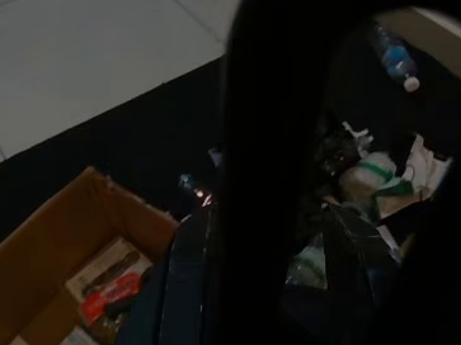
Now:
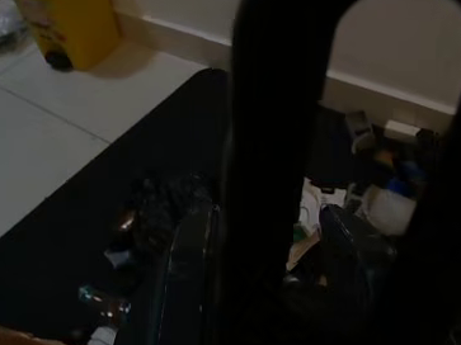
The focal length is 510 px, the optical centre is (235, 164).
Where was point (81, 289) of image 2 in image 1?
[182, 177]
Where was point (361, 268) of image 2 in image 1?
on the gripper
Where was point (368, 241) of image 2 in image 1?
on the gripper
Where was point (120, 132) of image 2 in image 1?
hidden
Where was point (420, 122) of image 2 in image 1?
out of view
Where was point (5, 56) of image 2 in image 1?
out of view
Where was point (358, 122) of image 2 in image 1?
out of view
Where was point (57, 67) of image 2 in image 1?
out of view
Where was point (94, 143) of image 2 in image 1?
[215, 46]
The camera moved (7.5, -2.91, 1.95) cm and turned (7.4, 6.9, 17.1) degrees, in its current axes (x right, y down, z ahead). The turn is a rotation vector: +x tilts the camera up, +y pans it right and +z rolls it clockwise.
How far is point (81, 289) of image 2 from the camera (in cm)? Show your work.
In image 1: (182, 177)
Lens distortion: small
With the camera's turn undone = (182, 177) rotated by (-7.4, -6.9, -17.1) degrees = (135, 268)
Parallax in x = 135 - 81 = 54 px
Pixels from centre = 135 - 235 = -100 px
Depth = (focal length × move right - pixels from centre × move ahead) / parallax = (510 × 7.5 - (-100) × 1.95) / 54 = (3825 - (-195)) / 54 = 4020 / 54 = 74.4 cm
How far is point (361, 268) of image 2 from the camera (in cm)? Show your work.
In image 1: it moves with the camera, so can't triangulate
Depth by eye ≈ 8.2 cm
